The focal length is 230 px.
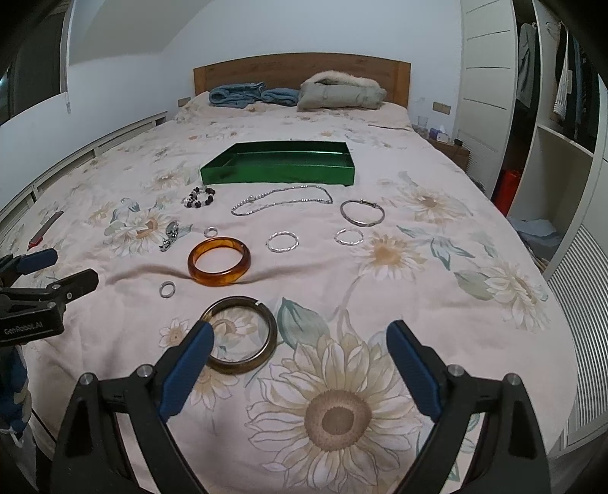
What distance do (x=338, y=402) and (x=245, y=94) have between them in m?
1.77

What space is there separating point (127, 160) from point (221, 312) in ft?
3.00

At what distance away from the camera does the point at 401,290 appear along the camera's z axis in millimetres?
220

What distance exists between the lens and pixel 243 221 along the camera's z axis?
321 millimetres

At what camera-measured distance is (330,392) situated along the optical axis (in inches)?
6.05

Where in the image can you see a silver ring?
[167, 289]

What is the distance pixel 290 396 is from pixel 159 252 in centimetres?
24.4

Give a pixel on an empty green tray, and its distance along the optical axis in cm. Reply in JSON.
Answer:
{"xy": [281, 177], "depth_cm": 40.9}

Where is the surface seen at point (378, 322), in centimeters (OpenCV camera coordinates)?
(7.0, 6.0, 19.7)

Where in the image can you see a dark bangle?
(239, 334)

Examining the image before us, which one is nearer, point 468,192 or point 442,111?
point 468,192

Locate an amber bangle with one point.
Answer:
(219, 266)

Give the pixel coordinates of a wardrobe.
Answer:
[551,133]

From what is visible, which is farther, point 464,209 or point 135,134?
point 135,134

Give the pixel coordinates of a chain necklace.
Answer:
(281,200)

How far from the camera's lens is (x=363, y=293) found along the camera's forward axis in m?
0.22

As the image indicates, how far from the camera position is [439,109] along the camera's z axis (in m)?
1.40

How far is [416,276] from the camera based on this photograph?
0.23m

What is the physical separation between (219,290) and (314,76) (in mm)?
1611

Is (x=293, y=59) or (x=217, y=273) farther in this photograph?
(x=293, y=59)

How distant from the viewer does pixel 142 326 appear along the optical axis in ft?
0.63

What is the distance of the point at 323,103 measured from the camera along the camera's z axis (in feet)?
3.88

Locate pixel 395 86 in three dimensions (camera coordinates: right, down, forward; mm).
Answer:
(729, -1306, 1337)
